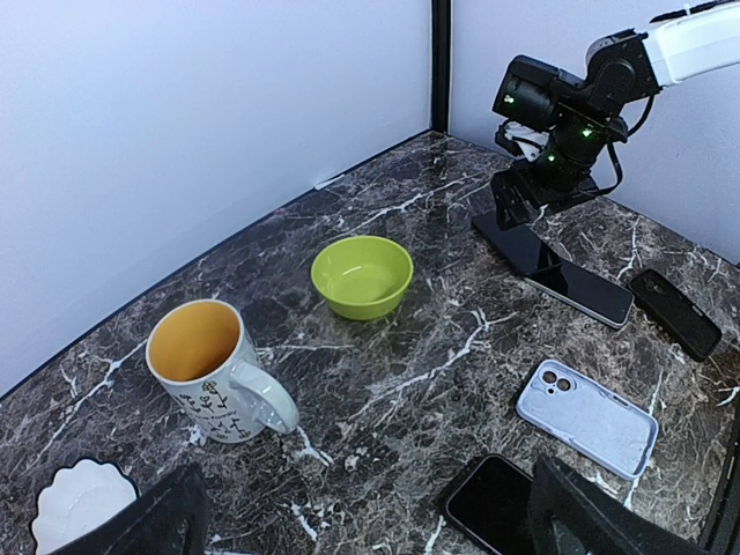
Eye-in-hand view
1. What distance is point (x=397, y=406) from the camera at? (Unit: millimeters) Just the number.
373
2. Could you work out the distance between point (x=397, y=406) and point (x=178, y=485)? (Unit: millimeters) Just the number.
313
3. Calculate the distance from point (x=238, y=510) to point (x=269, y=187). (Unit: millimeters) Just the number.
488
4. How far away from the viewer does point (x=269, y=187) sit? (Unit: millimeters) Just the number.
633
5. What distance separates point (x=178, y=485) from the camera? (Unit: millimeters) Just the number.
79
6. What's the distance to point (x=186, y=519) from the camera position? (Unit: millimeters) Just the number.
79
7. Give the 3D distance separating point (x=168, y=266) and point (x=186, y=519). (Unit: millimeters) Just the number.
541
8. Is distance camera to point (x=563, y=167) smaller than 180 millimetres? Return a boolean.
False
